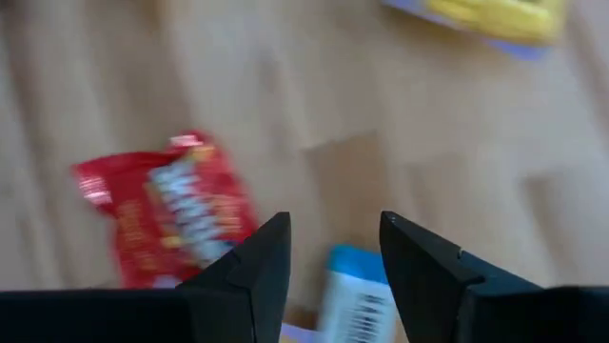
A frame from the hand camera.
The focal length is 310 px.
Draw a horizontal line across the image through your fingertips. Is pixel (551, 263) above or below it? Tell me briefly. Pixel (551, 263) appears below the fingertips in the image.
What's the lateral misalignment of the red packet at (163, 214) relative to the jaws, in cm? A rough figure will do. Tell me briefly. Looks like 8 centimeters left.
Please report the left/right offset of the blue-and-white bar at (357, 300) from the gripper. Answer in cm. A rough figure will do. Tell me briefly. Roughly 1 centimeter right.
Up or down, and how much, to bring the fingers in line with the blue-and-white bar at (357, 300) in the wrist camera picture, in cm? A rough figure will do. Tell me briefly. Should be 4 centimeters down.
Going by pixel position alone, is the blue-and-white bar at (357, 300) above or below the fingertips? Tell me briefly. The blue-and-white bar at (357, 300) appears below the fingertips in the photo.
